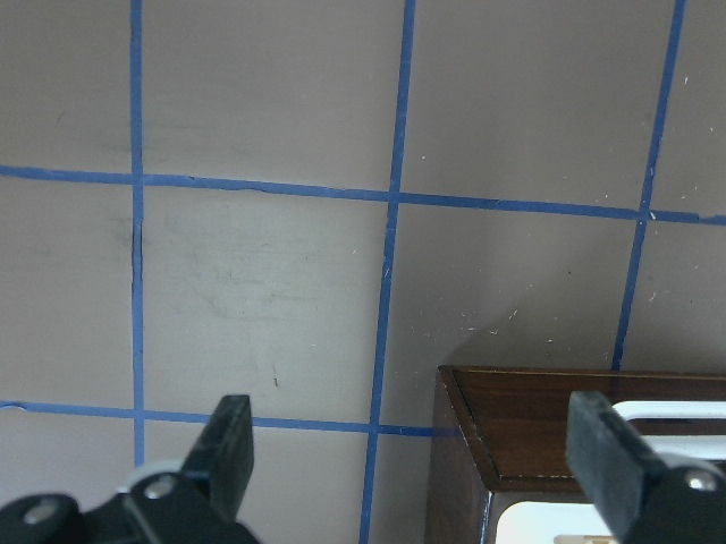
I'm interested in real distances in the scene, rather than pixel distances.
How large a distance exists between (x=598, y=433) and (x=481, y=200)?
394 mm

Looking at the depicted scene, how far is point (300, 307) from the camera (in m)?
0.515

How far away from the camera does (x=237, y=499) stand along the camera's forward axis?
128 millimetres

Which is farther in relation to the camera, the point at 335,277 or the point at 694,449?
the point at 335,277

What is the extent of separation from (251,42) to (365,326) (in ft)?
0.923

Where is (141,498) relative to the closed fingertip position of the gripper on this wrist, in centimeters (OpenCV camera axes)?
(-5.3, 0.2, -6.5)

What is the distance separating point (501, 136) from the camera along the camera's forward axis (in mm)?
488

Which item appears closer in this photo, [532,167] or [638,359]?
[532,167]

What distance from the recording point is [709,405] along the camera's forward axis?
408 mm

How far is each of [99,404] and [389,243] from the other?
0.332 metres

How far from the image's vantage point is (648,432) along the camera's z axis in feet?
1.405

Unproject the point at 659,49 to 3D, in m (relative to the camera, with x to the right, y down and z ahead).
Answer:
(0.260, -0.201, 0.477)

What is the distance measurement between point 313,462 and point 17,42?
0.480 meters

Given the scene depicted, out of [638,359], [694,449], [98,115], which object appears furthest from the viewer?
[638,359]

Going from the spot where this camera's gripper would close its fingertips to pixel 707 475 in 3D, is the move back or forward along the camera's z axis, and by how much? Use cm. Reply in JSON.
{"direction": "back", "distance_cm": 6.3}

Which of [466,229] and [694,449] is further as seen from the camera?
[466,229]

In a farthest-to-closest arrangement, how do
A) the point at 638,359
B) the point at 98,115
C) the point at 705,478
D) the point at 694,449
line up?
the point at 638,359, the point at 98,115, the point at 694,449, the point at 705,478

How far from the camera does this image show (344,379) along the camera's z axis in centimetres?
53.0

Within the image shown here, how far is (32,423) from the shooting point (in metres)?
0.532

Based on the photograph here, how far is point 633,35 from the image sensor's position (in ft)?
1.555

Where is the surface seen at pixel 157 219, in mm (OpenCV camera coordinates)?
(-201, -49, 496)

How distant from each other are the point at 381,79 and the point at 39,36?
304 mm

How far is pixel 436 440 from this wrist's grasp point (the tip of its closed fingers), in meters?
0.377

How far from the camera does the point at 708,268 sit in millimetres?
516

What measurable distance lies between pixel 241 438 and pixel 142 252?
1.371 feet

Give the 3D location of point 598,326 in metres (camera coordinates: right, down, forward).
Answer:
(0.225, 0.055, 0.525)

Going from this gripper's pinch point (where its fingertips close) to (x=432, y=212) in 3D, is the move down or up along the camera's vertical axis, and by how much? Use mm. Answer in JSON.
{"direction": "up", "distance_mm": 94}
